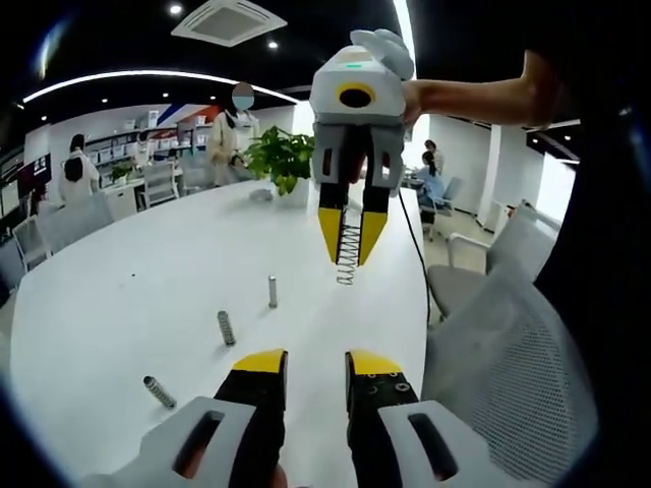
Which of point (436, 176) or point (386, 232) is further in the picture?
point (436, 176)

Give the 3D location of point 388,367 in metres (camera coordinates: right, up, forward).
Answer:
(0.031, -0.052, 0.085)

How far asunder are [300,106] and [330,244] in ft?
21.038

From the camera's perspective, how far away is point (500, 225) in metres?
2.559

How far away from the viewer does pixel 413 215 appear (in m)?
0.934

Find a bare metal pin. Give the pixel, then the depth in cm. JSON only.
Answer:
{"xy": [273, 291], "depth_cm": 32.7}

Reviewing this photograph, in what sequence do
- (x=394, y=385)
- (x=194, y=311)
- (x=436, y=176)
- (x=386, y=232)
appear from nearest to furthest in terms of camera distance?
(x=394, y=385) → (x=194, y=311) → (x=386, y=232) → (x=436, y=176)

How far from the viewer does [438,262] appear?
2242 millimetres

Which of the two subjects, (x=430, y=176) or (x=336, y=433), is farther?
(x=430, y=176)

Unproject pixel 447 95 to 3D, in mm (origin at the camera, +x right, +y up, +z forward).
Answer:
(152, 190, 171)

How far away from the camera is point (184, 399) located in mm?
170

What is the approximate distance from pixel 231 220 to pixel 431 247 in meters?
2.649

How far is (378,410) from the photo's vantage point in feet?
0.185

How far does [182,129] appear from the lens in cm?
283.4

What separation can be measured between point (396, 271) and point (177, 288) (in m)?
0.466

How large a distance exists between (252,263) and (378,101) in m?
0.404

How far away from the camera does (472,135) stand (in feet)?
11.906

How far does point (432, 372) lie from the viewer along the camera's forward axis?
0.794 ft
